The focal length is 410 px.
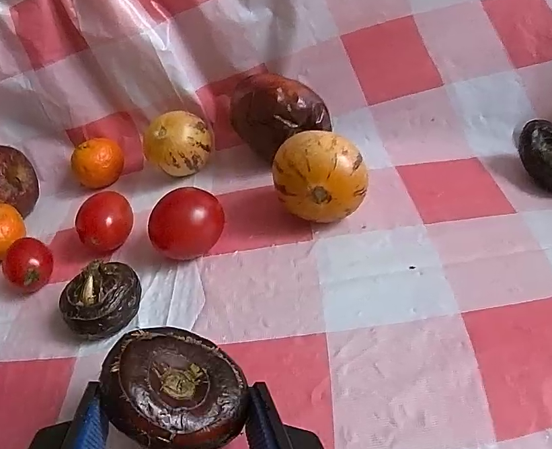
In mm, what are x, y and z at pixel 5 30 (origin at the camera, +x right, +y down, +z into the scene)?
(-181, -152, 232)

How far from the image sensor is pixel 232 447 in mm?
127

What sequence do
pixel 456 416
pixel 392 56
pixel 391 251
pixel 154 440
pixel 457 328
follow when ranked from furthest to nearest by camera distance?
pixel 392 56, pixel 391 251, pixel 457 328, pixel 456 416, pixel 154 440

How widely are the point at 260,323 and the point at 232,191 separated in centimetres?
10.5

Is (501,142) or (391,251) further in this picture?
(501,142)

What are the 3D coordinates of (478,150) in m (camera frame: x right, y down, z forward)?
(0.131, -0.051, 0.242)

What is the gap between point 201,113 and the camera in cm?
29.3

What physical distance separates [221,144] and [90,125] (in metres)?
0.10

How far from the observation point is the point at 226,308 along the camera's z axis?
0.18 m

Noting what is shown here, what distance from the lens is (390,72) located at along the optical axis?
0.27 metres

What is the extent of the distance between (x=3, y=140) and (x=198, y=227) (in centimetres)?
22.5

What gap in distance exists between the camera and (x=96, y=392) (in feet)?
0.33

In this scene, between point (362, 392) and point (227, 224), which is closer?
point (362, 392)

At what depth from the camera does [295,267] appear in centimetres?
19.2

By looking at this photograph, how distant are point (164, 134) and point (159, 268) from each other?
92mm

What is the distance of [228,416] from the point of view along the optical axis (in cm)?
10.0

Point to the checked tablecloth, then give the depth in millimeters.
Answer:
[408, 277], 175 millimeters

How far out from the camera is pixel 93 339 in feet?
0.57
